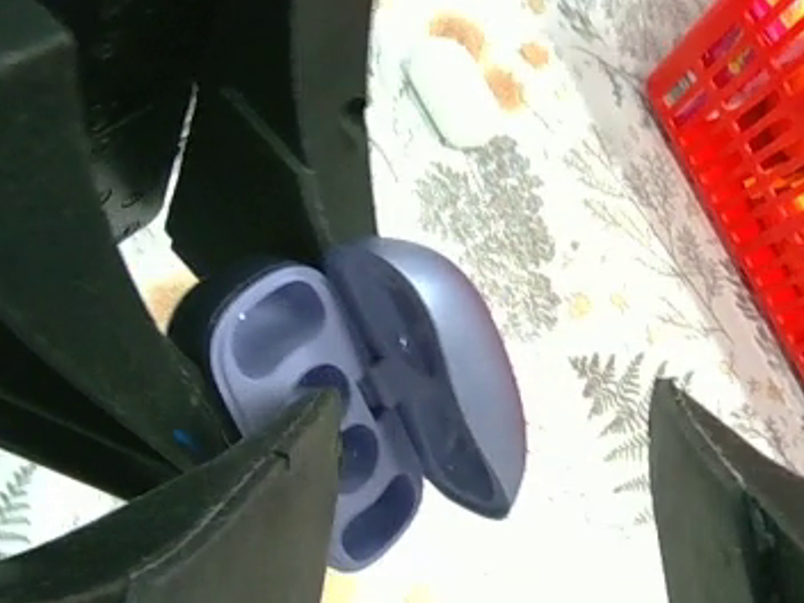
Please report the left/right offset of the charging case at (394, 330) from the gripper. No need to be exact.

left by 2 cm

